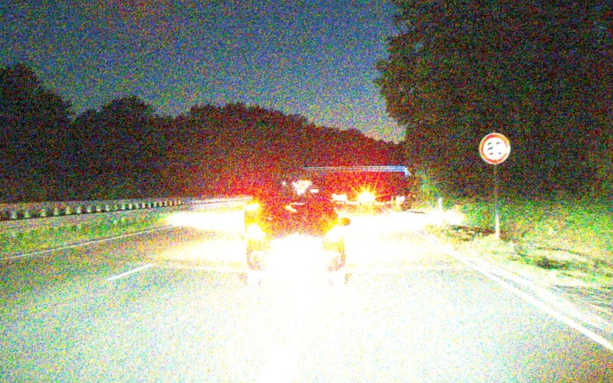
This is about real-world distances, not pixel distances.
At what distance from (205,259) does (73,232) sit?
8778 millimetres

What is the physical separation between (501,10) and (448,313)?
26.1m

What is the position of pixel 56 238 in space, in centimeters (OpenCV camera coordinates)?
(-719, 129, 2945)

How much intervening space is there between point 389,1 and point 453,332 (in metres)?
38.2

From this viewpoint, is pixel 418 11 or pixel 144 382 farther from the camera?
pixel 418 11

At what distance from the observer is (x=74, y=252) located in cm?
2662

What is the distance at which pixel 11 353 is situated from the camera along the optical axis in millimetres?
9771

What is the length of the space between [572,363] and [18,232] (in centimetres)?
1999

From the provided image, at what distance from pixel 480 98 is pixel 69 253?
85.6 ft

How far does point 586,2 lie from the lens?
129 feet

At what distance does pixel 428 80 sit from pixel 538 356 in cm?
3067

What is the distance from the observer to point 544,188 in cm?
3330

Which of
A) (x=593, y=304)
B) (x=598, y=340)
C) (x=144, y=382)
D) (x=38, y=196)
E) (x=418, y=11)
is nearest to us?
(x=144, y=382)

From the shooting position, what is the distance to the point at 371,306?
14.1 meters

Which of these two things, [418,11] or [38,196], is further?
[418,11]

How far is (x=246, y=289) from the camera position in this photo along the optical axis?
53.8 ft

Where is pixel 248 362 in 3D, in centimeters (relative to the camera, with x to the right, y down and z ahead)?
(-53, 150, 934)

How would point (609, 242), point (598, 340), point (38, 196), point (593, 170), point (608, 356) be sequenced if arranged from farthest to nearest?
point (38, 196) > point (593, 170) > point (609, 242) > point (598, 340) > point (608, 356)

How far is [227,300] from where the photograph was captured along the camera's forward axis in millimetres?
14814

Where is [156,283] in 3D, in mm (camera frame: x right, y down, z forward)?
(-2597, 1519, 17701)

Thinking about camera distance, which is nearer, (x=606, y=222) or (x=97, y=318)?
(x=97, y=318)

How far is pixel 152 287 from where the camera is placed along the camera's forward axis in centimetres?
1687

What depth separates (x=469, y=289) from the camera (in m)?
16.8
